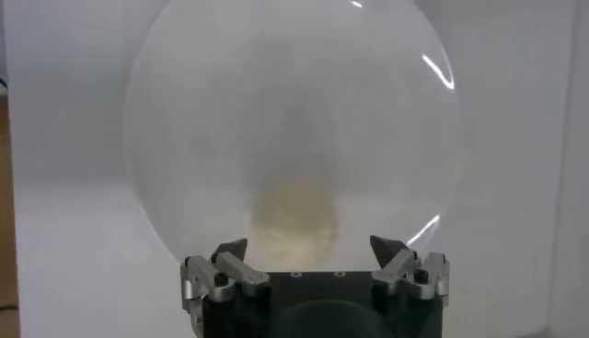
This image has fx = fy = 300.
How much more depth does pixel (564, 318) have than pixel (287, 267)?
0.118 m
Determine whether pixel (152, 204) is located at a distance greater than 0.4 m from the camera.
nope
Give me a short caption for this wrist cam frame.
Gripper over a round translucent object
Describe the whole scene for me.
A dark gripper with two open metal jaws reaches in from the bottom edge. In front of it is a large, round, glossy, whitish translucent object with a blurry pale yellow patch near the jaws. The background is a plain white surface, with a strip of brown at the left edge.
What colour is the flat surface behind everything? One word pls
White
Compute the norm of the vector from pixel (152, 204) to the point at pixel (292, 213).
0.121 m
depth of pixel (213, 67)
0.252 m
